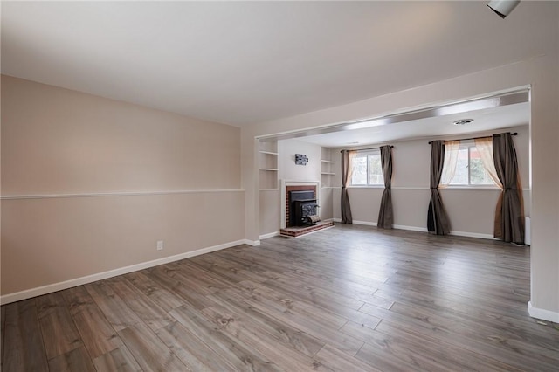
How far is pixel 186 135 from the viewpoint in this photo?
3982mm

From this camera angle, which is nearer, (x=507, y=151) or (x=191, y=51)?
(x=191, y=51)

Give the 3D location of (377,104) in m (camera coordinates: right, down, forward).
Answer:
(1.31, -1.09, 3.07)

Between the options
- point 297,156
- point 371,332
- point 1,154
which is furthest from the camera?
point 297,156

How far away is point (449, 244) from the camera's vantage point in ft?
15.4

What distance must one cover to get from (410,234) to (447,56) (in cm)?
465

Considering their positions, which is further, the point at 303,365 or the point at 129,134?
the point at 129,134

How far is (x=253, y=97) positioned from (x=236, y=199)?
226 cm

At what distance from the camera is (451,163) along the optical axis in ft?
18.7

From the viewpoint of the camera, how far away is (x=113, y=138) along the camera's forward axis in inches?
125

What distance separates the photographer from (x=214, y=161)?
14.5ft

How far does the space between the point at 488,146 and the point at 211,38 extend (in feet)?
20.6

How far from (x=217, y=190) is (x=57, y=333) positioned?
110 inches

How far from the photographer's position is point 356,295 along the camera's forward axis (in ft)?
8.48

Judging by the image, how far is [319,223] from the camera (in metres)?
6.52

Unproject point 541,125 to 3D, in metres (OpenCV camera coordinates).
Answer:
(2.41, -0.56, 2.12)

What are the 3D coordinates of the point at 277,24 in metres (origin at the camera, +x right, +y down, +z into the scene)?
(-0.02, -1.18, 1.69)

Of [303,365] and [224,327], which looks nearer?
[303,365]

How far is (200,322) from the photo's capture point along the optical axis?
2090 millimetres

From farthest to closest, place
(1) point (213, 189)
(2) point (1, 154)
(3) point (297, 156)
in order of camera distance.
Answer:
1. (3) point (297, 156)
2. (1) point (213, 189)
3. (2) point (1, 154)

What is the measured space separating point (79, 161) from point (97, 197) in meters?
0.50

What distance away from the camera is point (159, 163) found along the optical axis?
143 inches

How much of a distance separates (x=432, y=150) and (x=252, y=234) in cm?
494
